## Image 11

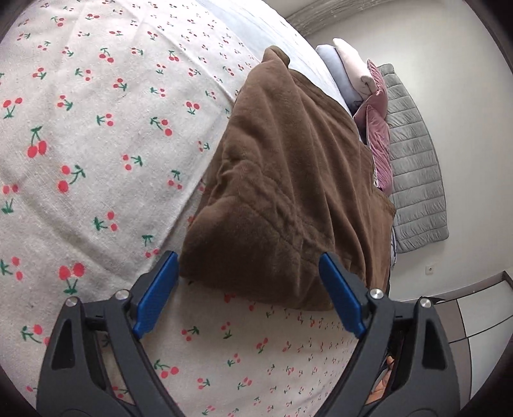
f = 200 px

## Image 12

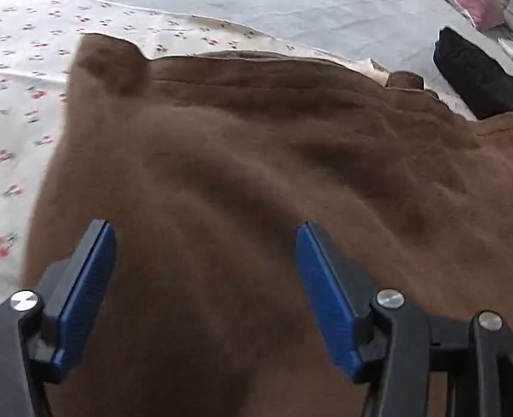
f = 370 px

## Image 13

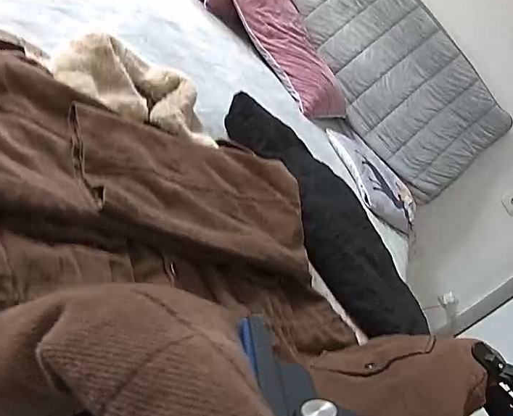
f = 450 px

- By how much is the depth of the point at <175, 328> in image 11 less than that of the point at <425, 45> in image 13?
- 161.4 cm.
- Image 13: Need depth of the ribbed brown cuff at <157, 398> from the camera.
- Roughly 7.0 cm.
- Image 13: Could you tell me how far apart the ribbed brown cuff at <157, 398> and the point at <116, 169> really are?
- Roughly 37.3 cm.
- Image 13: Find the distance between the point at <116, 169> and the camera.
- Roughly 41.7 cm.
